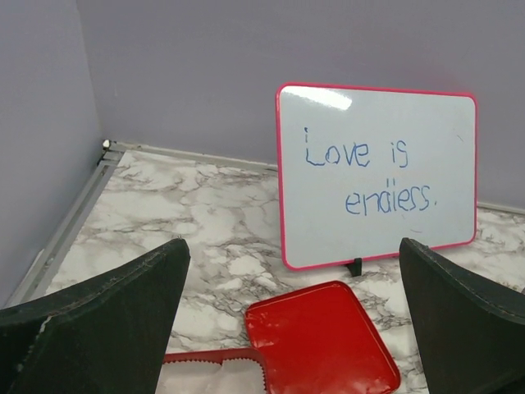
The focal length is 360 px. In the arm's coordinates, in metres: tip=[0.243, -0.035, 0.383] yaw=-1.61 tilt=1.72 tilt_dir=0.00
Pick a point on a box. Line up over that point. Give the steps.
Box: at (205, 357)
Spot straight below the gripper: below the picture
Error right in the picture ≈ -0.040 m
Error up in the picture ≈ 0.100 m
Picture right, in the arm's axes = (cos(yaw), sin(yaw)) = (cos(-1.61), sin(-1.61)) = (-0.039, -0.999)
Picture up, in the arm's axes = (-sin(yaw), cos(yaw)) = (0.999, -0.039)
Move = error right × picture right + error up × picture up = -0.040 × (-0.039, -0.999) + 0.100 × (0.999, -0.039) = (0.101, 0.036) m
Goal = tip + move = (0.243, -0.035) + (0.101, 0.036) = (0.344, 0.001) m
Length of the move = √(0.101² + 0.036²) = 0.107 m
Lined up before moving (within 0.02 m)? 0.107 ≥ 0.02, so no
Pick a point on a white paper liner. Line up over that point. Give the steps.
White paper liner: at (213, 377)
Spot straight below the gripper: below the picture
Error right in the picture ≈ -0.025 m
Error up in the picture ≈ 0.086 m
Picture right, in the arm's axes = (cos(yaw), sin(yaw)) = (cos(-1.61), sin(-1.61)) = (-0.039, -0.999)
Picture up, in the arm's axes = (-sin(yaw), cos(yaw)) = (0.999, -0.039)
Move = error right × picture right + error up × picture up = -0.025 × (-0.039, -0.999) + 0.086 × (0.999, -0.039) = (0.087, 0.022) m
Goal = tip + move = (0.243, -0.035) + (0.087, 0.022) = (0.330, -0.013) m
Length of the move = √(0.087² + 0.022²) = 0.090 m
Lined up before moving (within 0.02 m)? 0.090 ≥ 0.02, so no
